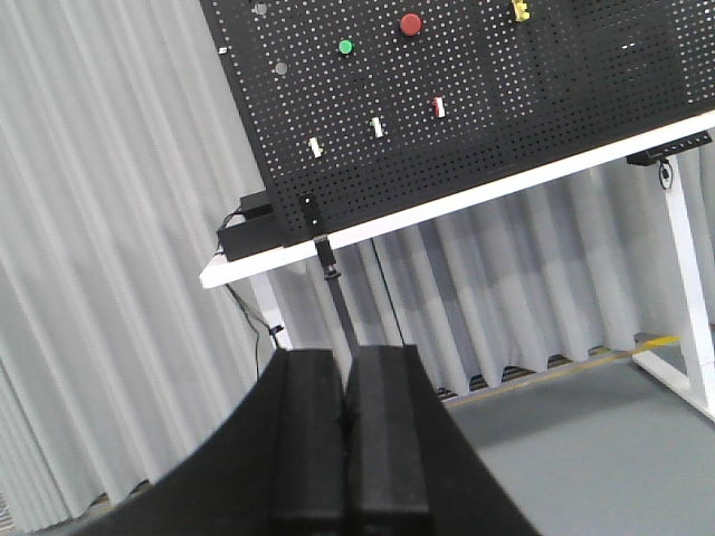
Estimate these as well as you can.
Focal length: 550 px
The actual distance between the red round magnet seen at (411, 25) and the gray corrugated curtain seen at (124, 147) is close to 1071mm.
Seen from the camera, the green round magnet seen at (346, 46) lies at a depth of 1024mm.
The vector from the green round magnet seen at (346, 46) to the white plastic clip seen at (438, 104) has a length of 203mm.
